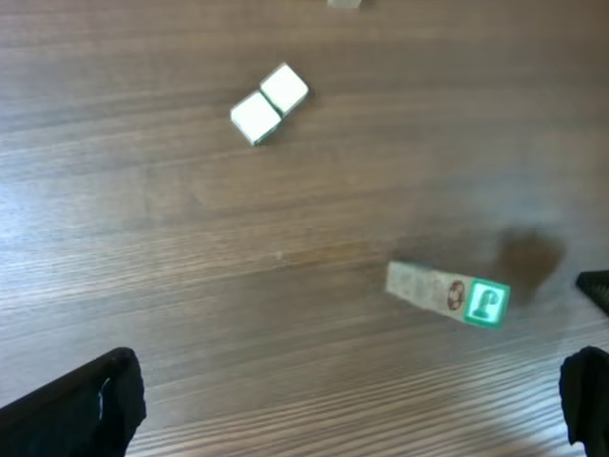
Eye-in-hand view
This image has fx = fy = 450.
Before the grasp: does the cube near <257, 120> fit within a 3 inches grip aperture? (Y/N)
Y

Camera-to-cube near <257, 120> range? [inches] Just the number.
14.8

